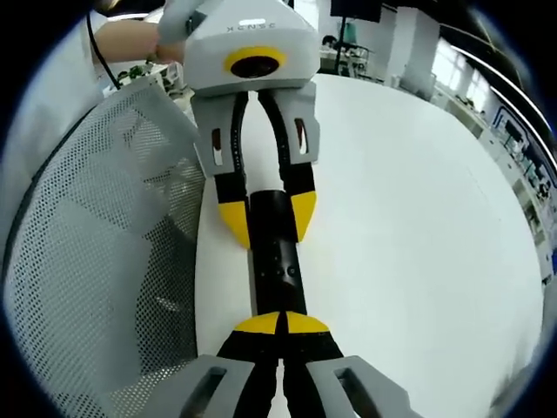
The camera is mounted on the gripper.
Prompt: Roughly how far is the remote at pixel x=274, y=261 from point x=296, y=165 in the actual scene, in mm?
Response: approx 82 mm

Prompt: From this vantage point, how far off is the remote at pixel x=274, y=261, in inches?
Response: 6.1 in.

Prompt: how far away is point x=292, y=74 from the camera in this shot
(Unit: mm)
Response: That's 85 mm.

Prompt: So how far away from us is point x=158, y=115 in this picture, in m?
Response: Depth: 0.174 m.

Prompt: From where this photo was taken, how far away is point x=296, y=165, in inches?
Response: Roughly 5.4 in.

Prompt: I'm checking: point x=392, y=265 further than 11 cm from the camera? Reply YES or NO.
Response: YES

